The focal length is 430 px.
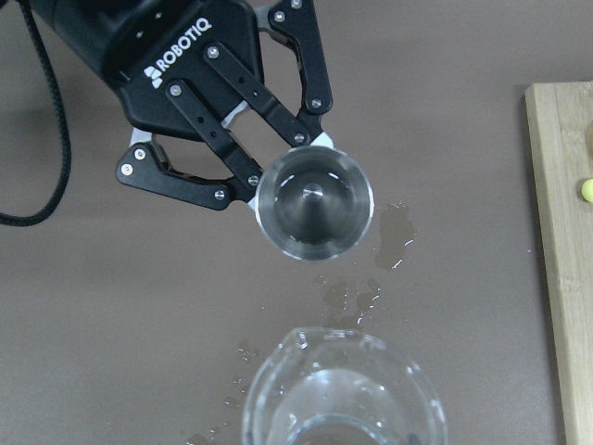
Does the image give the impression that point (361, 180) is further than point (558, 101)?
No

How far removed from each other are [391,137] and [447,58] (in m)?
0.099

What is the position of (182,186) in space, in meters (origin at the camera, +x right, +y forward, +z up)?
(-0.059, 0.220, 0.018)

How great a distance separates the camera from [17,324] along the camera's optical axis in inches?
15.24

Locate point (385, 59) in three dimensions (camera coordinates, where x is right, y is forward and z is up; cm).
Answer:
(8.7, 42.2, 15.9)

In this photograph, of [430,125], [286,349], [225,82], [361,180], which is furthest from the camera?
[430,125]

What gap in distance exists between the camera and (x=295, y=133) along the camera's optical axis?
21.8cm

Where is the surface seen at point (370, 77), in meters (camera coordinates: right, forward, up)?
(0.071, 0.419, 0.141)

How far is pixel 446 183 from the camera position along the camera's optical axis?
0.401 m

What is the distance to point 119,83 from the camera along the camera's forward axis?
0.212 meters

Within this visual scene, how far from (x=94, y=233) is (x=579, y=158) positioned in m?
0.448

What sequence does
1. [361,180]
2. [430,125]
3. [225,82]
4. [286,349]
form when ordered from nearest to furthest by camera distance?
1. [361,180]
2. [225,82]
3. [286,349]
4. [430,125]

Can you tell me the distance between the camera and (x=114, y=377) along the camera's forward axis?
0.378m

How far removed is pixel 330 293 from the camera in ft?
1.270

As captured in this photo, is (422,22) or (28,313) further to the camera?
(422,22)

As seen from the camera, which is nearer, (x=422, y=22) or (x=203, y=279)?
(x=203, y=279)

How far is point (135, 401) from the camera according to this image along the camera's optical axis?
37.5 cm

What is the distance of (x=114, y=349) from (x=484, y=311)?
33.2cm

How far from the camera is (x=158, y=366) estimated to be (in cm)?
37.9

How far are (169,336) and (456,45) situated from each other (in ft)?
1.277

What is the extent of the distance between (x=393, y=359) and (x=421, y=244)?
0.105 metres

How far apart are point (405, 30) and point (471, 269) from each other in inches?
9.54

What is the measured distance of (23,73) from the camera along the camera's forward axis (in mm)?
427
